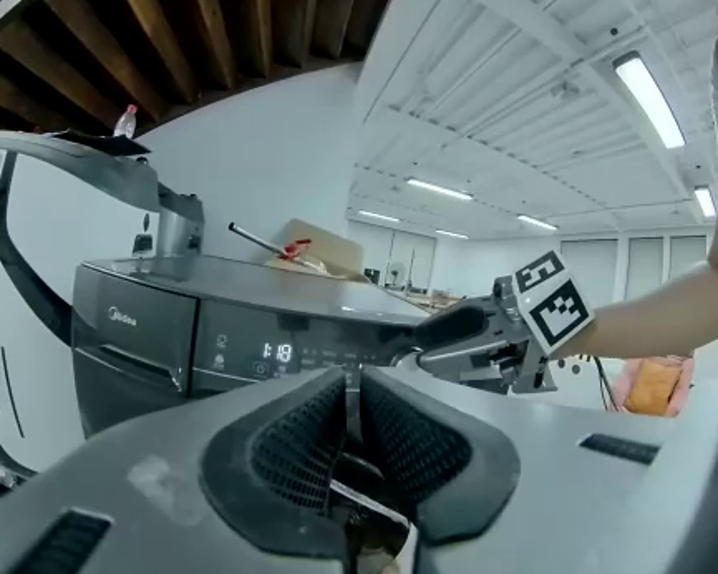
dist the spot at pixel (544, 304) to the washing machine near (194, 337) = 15 in
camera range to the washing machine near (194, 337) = 11 in
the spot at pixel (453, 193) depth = 140 in
